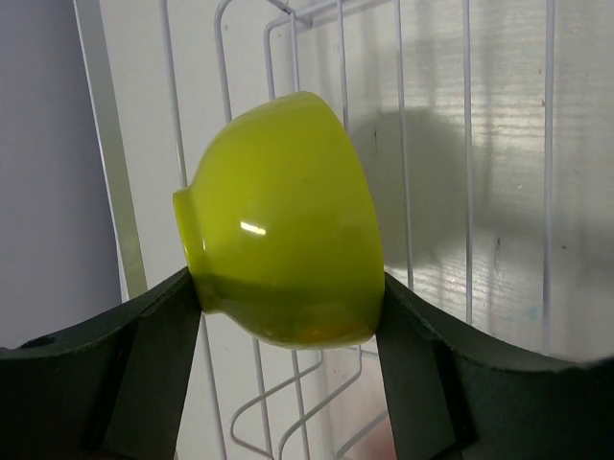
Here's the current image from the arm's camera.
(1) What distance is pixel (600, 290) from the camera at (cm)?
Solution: 16.2 cm or so.
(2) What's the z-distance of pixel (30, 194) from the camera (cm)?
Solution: Pixel (30, 194) sits about 37.4 cm away.
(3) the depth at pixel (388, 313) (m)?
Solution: About 0.118 m.
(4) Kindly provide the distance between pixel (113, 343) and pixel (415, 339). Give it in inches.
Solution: 2.6 in
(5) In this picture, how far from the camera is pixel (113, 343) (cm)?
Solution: 7.9 cm or so.
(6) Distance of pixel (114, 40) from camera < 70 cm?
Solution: Yes.
